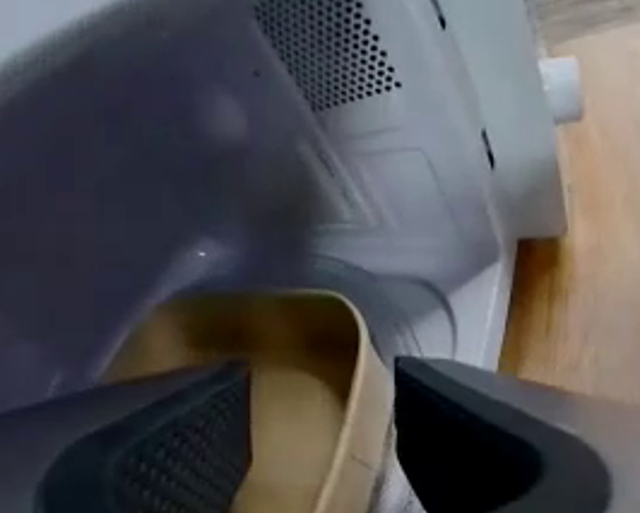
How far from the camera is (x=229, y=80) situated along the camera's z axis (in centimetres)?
16.6

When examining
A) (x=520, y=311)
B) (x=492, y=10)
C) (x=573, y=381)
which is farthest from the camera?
(x=520, y=311)

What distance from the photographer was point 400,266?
20.5 cm

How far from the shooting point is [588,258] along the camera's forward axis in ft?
0.660

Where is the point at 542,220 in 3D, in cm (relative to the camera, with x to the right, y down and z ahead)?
(13.8, -1.8, 20.4)

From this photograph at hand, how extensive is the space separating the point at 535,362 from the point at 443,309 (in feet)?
0.211

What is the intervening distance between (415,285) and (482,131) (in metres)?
0.089

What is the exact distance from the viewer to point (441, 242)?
7.53 inches

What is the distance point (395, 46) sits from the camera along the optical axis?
4.67 inches

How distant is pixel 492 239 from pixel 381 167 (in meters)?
0.070

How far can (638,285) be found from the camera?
0.565ft

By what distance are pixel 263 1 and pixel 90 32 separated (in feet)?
0.375

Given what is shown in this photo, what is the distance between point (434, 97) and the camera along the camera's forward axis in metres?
0.130

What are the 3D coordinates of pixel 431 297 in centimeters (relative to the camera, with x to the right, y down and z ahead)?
(5.9, 2.3, 19.1)

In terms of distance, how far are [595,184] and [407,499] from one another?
0.242 metres

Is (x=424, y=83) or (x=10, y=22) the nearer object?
(x=10, y=22)

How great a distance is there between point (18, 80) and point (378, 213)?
0.575 feet

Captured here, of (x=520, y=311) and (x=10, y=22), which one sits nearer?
(x=10, y=22)

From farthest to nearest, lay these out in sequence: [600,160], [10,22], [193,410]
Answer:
[600,160] → [193,410] → [10,22]

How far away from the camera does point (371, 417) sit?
0.130m

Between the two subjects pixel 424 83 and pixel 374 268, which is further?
pixel 374 268

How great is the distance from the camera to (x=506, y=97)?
15.2cm

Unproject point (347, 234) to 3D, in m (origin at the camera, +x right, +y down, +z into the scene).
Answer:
(0.017, -0.013, 0.219)
